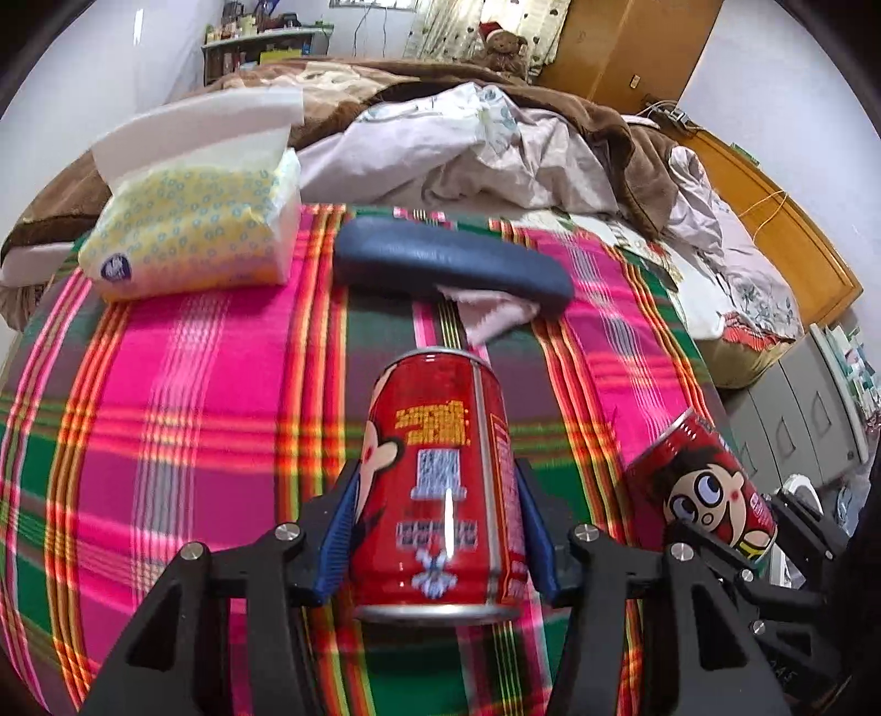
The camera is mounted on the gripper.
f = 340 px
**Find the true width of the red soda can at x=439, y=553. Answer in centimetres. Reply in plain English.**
The red soda can at x=439, y=553 is approximately 4.6 centimetres in width.

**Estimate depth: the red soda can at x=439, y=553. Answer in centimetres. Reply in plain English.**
The distance from the camera to the red soda can at x=439, y=553 comes out to 7.3 centimetres.

